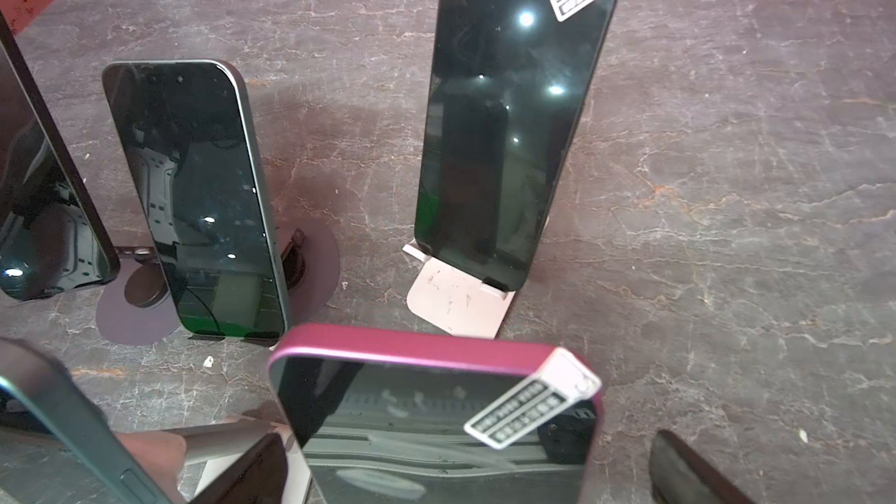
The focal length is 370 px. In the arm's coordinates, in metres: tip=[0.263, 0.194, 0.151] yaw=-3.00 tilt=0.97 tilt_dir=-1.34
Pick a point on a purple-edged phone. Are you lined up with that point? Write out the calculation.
Purple-edged phone: pixel (444, 430)
Where the gripper would land if lowered vertically: (464, 458)
Error right in the picture ≈ -0.001 m
Error up in the picture ≈ 0.005 m
Picture right, in the arm's axes = (cos(yaw), sin(yaw)) = (cos(-3.00), sin(-3.00)) = (-0.990, -0.141)
Picture up, in the arm's axes = (-sin(yaw), cos(yaw)) = (0.141, -0.990)
Move = error right × picture right + error up × picture up = -0.001 × (-0.990, -0.141) + 0.005 × (0.141, -0.990) = (0.002, -0.005) m
Goal = tip + move = (0.263, 0.194) + (0.002, -0.005) = (0.265, 0.189) m
Length of the move = √(0.002² + (-0.005)²) = 0.005 m
Lined up (within 0.02 m)? 0.005 < 0.02, so yes
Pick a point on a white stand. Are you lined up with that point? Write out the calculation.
White stand: pixel (452, 299)
Where the gripper would land if lowered vertically: (464, 458)
Error right in the picture ≈ -0.025 m
Error up in the picture ≈ 0.091 m
Picture right, in the arm's axes = (cos(yaw), sin(yaw)) = (cos(-3.00), sin(-3.00)) = (-0.990, -0.141)
Picture up, in the arm's axes = (-sin(yaw), cos(yaw)) = (0.141, -0.990)
Move = error right × picture right + error up × picture up = -0.025 × (-0.990, -0.141) + 0.091 × (0.141, -0.990) = (0.038, -0.087) m
Goal = tip + move = (0.263, 0.194) + (0.038, -0.087) = (0.301, 0.107) m
Length of the move = √(0.038² + (-0.087)²) = 0.095 m
Lined up (within 0.02 m)? 0.095 ≥ 0.02, so no
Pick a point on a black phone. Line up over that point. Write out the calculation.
Black phone: pixel (514, 63)
Where the gripper would land if lowered vertically: (464, 458)
Error right in the picture ≈ 0.021 m
Error up in the picture ≈ 0.136 m
Picture right, in the arm's axes = (cos(yaw), sin(yaw)) = (cos(-3.00), sin(-3.00)) = (-0.990, -0.141)
Picture up, in the arm's axes = (-sin(yaw), cos(yaw)) = (0.141, -0.990)
Move = error right × picture right + error up × picture up = 0.021 × (-0.990, -0.141) + 0.136 × (0.141, -0.990) = (-0.002, -0.138) m
Goal = tip + move = (0.263, 0.194) + (-0.002, -0.138) = (0.261, 0.056) m
Length of the move = √((-0.002)² + (-0.138)²) = 0.138 m
Already lined up (within 0.02 m)? 0.138 ≥ 0.02, so no
